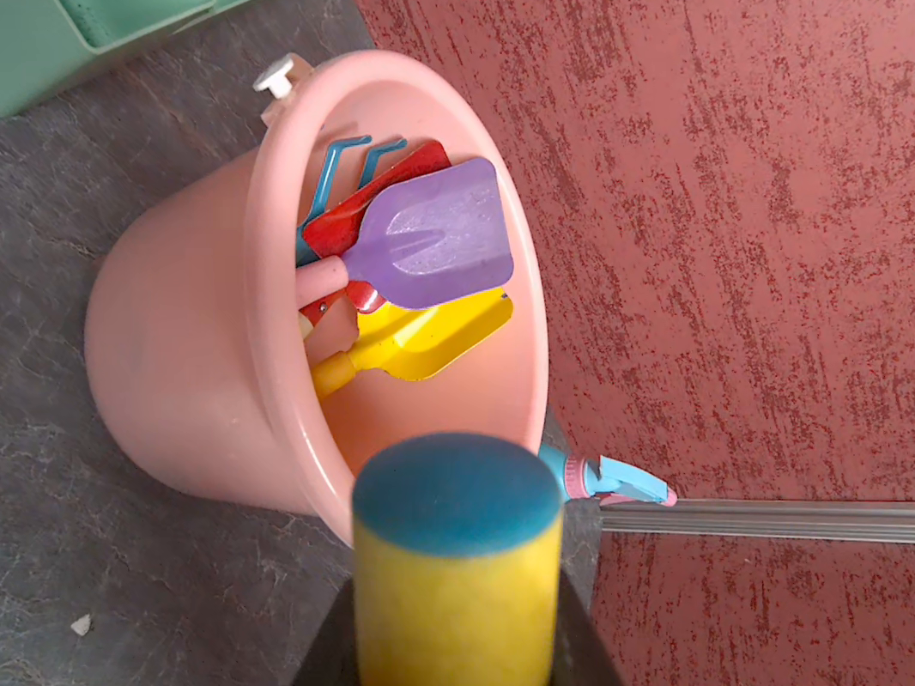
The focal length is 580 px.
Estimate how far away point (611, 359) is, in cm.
74.6
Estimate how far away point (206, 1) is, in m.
0.299
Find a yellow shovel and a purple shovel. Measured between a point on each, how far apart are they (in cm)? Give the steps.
Yellow shovel: at (411, 345), depth: about 35.4 cm
Purple shovel: at (434, 251), depth: about 33.5 cm
Offset in the image plane: about 5.5 cm
Depth offset = 35.4 - 33.5 = 1.9 cm
Total distance = sqrt(offset in the image plane^2 + depth offset^2) = sqrt(5.5^2 + 1.9^2) = 5.8 cm
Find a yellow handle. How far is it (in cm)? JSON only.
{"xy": [331, 373], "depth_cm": 32.9}
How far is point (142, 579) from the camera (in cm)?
30.9
